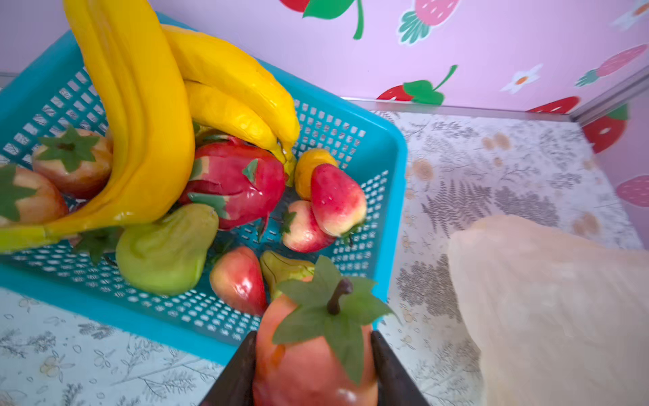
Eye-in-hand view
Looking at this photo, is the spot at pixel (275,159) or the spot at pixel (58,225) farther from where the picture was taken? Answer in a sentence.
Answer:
Checking the spot at pixel (275,159) against the spot at pixel (58,225), the farther from the camera turns out to be the spot at pixel (275,159).
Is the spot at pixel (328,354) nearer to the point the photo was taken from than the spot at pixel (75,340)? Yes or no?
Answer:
yes
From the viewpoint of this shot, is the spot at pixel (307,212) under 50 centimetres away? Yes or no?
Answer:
yes
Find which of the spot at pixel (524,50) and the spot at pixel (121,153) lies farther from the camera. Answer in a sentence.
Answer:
Comparing how far the spot at pixel (524,50) and the spot at pixel (121,153) are from the camera, the farther is the spot at pixel (524,50).
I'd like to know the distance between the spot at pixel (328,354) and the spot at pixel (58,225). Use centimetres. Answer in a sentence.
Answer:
The segment joining the spot at pixel (328,354) and the spot at pixel (58,225) has a length of 19.1 centimetres.
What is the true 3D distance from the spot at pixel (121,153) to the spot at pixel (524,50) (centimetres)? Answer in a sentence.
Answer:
The vector from the spot at pixel (121,153) to the spot at pixel (524,50) has a length of 60.4 centimetres.
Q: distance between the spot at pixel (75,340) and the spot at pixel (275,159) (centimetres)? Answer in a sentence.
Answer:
The spot at pixel (75,340) and the spot at pixel (275,159) are 26.8 centimetres apart.
